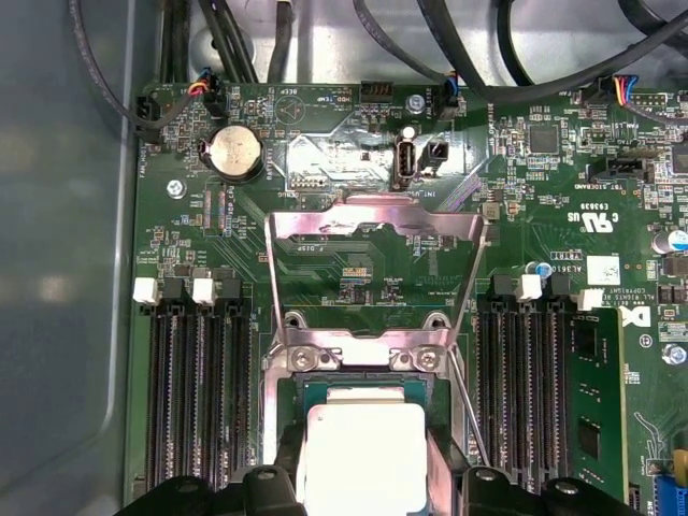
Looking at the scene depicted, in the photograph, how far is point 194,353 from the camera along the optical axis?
16.0 cm

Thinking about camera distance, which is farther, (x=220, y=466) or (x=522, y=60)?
(x=522, y=60)

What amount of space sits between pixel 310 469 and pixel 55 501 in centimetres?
7.8

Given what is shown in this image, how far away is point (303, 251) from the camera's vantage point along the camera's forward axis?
16.8 cm

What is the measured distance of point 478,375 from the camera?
16.2cm

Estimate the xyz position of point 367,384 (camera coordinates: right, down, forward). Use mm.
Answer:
(9, 45, 158)

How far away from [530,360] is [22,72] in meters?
0.186

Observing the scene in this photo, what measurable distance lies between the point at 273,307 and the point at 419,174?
0.078m

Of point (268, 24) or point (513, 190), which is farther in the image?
point (268, 24)

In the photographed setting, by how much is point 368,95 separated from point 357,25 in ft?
0.145

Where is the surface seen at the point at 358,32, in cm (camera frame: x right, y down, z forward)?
(0.7, -10.3, 18.9)

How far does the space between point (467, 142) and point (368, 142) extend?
0.131ft

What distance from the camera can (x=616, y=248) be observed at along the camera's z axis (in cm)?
16.9

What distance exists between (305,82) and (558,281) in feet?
0.435

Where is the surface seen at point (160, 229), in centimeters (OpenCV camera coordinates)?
(-7.2, -1.4, 16.7)

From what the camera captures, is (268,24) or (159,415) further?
(268,24)

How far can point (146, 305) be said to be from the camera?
154 millimetres

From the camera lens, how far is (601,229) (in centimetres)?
16.9

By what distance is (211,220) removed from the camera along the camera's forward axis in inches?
6.61

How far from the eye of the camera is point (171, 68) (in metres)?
0.189

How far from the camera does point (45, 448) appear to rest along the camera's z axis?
0.397 ft
